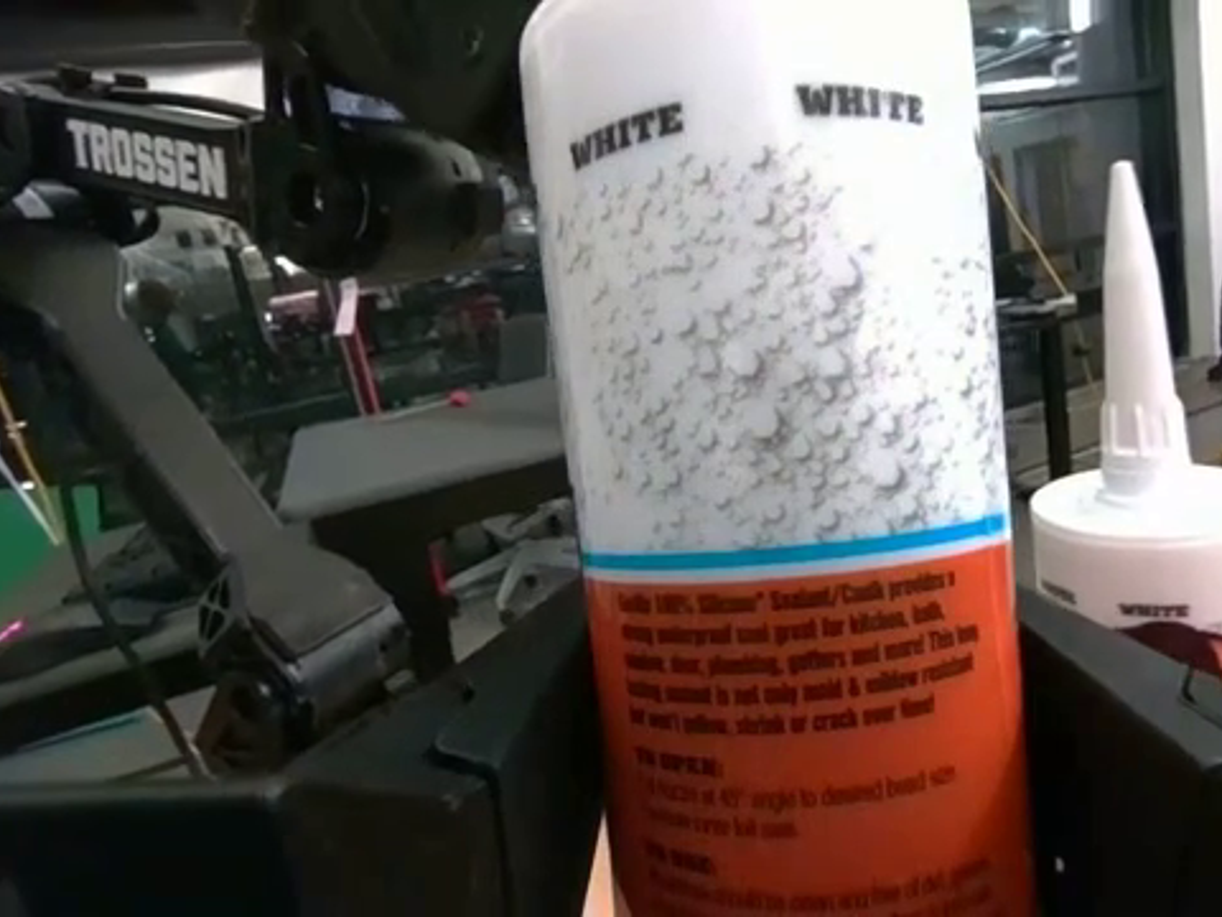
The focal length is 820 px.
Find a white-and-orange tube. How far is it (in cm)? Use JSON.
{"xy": [775, 459], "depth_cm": 6.9}
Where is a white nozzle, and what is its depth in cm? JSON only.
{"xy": [1136, 357], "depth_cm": 17.1}
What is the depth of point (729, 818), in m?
0.071
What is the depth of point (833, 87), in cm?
6.8
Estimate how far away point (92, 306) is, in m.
0.408
